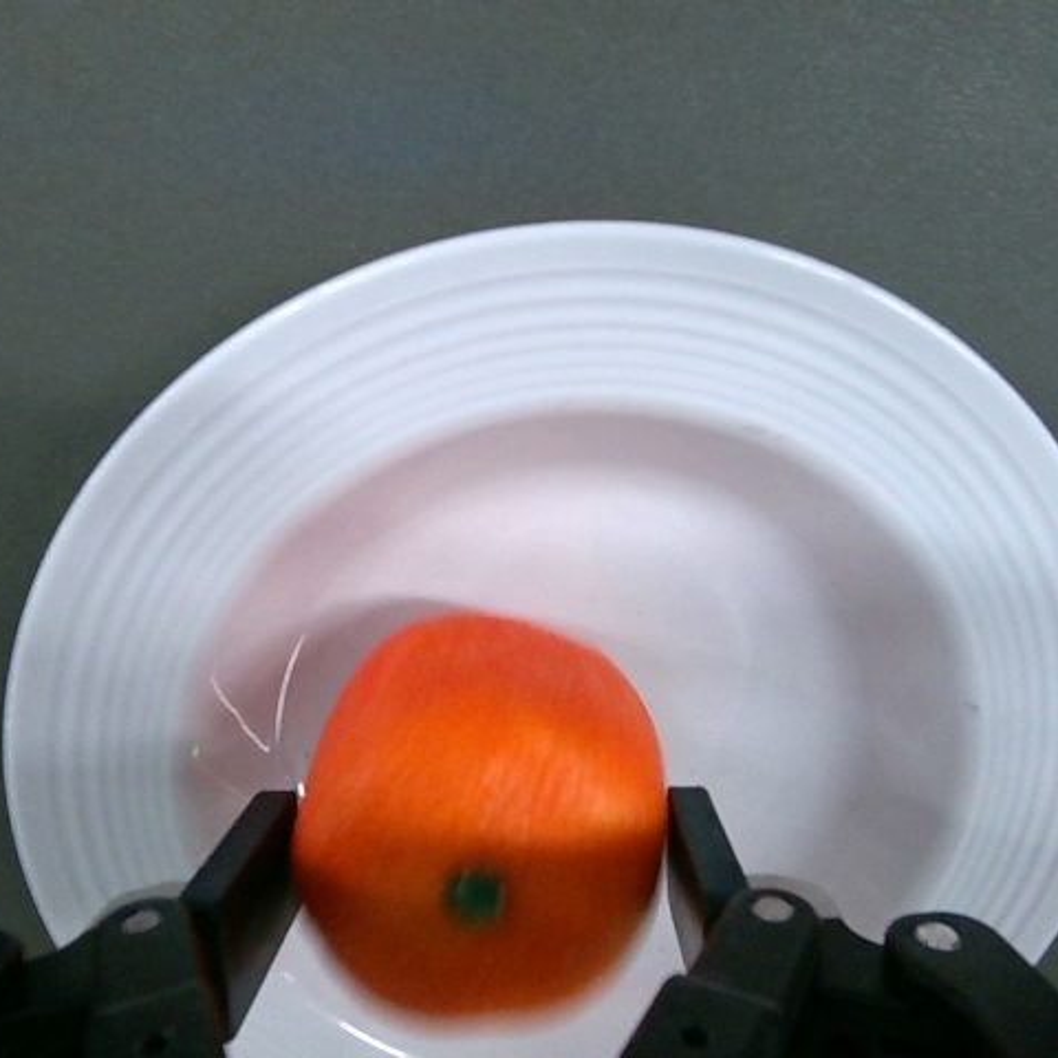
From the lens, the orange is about 13 cm away.
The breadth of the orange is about 6 cm.
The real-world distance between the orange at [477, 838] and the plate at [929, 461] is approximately 10 cm.
